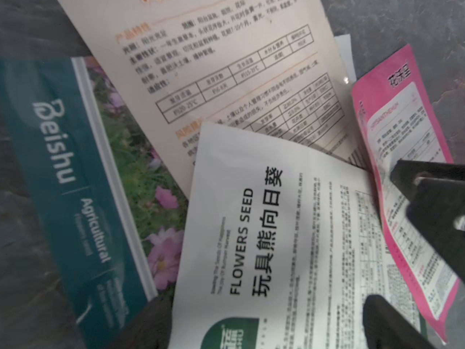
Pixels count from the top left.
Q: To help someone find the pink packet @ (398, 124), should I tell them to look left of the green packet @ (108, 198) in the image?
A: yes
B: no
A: B
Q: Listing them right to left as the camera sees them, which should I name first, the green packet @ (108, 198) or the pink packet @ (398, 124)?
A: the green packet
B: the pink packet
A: B
